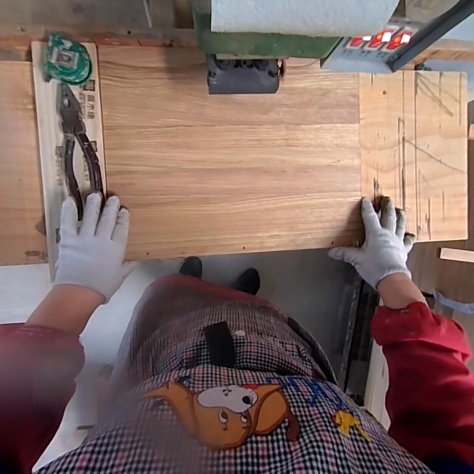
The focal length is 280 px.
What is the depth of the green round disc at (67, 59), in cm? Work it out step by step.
Opposite edges: (67, 37), (67, 84)
Actual size: about 6.9 cm
Size in the image = 84 - 37 = 47 px
Distance = focal length * actual size / size in the image = 280 * 6.9 / 47 = 41.1 cm
